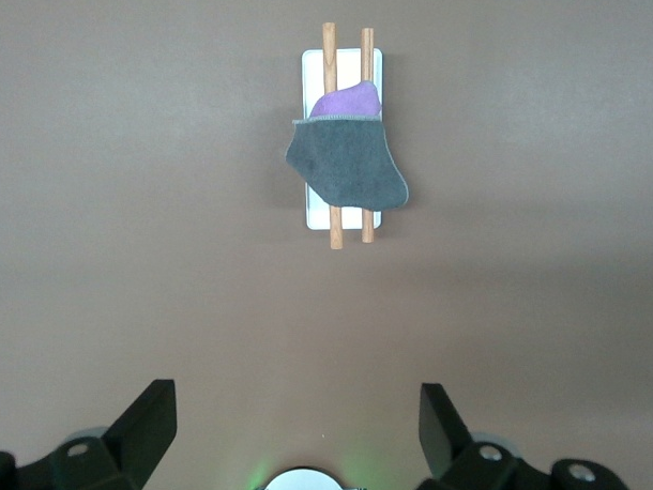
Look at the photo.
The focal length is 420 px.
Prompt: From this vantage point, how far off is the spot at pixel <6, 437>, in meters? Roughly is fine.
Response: 0.69

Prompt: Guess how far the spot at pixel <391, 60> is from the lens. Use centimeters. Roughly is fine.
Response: 56

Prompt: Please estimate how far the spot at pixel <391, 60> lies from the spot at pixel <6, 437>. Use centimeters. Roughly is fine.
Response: 86

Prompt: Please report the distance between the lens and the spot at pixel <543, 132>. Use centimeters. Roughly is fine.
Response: 58

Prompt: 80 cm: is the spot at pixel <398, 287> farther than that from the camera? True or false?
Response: false

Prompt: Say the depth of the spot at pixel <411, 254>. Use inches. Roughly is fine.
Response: 24

